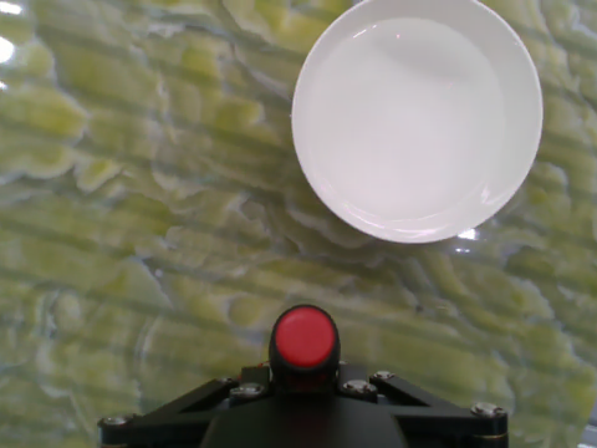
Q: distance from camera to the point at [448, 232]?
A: 414 millimeters
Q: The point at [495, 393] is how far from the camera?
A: 512 millimeters
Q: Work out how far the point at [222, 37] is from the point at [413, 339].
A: 308 millimeters
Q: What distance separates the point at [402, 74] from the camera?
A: 456 millimeters
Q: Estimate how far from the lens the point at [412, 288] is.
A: 498 millimeters
